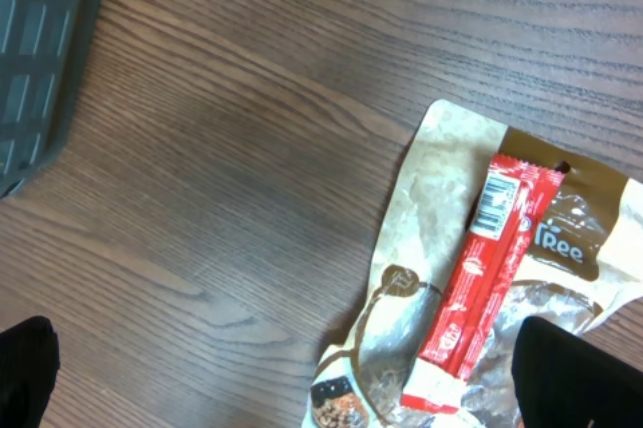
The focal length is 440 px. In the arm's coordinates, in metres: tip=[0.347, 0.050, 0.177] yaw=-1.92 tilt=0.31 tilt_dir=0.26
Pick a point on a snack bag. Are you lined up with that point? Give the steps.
Snack bag: at (602, 256)
Going straight down, the gripper lands at: (329, 185)
Gap right in the image ≈ 0.146 m
Gap up in the image ≈ -0.027 m
Image right, in the arm's axes = (cos(yaw), sin(yaw)) = (cos(-1.92), sin(-1.92)) = (-0.342, -0.940)
Image up, in the arm's axes = (-sin(yaw), cos(yaw)) = (0.940, -0.342)
Move = gap right · image right + gap up · image up = 0.146 · (-0.342, -0.940) + (-0.027) · (0.940, -0.342) = (-0.075, -0.128) m
Goal = tip + move = (0.347, 0.050) + (-0.075, -0.128) = (0.272, -0.078) m
Distance to move = √((-0.075)² + (-0.128)²) = 0.148 m
Lined up (within 0.02 m)? 0.148 ≥ 0.02, so no
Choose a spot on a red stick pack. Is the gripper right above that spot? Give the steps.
Red stick pack: at (521, 185)
Going straight down, the gripper lands at: (329, 185)
Gap right in the image ≈ 0.097 m
Gap up in the image ≈ 0.012 m
Image right, in the arm's axes = (cos(yaw), sin(yaw)) = (cos(-1.92), sin(-1.92)) = (-0.342, -0.940)
Image up, in the arm's axes = (-sin(yaw), cos(yaw)) = (0.940, -0.342)
Move = gap right · image right + gap up · image up = 0.097 · (-0.342, -0.940) + 0.012 · (0.940, -0.342) = (-0.022, -0.095) m
Goal = tip + move = (0.347, 0.050) + (-0.022, -0.095) = (0.325, -0.045) m
Distance to move = √((-0.022)² + (-0.095)²) = 0.098 m
Lined up (within 0.02 m)? 0.098 ≥ 0.02, so no
